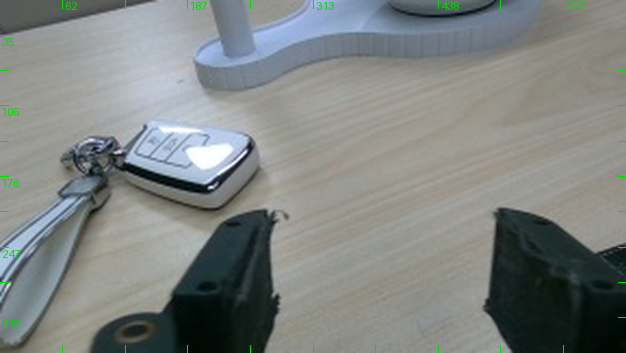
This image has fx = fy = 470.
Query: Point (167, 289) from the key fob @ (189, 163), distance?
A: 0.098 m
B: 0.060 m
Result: B
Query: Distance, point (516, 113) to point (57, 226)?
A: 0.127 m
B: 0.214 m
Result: B
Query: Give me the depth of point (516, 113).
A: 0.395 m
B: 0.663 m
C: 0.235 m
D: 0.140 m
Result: C
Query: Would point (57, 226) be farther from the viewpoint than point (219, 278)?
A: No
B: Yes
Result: B
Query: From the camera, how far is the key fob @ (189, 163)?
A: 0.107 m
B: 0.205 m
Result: B
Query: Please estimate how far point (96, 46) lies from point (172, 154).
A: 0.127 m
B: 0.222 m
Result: B
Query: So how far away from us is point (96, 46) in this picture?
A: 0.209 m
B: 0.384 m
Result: B
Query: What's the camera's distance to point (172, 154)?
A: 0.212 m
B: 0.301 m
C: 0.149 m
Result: A
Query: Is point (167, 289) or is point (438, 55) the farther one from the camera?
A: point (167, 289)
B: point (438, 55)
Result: B
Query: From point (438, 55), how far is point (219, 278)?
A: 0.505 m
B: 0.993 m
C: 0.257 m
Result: C
